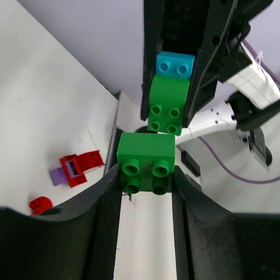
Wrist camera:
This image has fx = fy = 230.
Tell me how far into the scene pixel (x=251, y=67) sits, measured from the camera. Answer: 37.2 cm
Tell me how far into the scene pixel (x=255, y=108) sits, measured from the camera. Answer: 50.8 cm
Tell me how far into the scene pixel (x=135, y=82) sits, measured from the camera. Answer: 81.4 cm
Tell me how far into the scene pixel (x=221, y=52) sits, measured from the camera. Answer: 21.3 cm
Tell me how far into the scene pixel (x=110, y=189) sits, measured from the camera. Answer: 10.5 cm
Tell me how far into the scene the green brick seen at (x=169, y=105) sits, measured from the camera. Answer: 19.2 cm
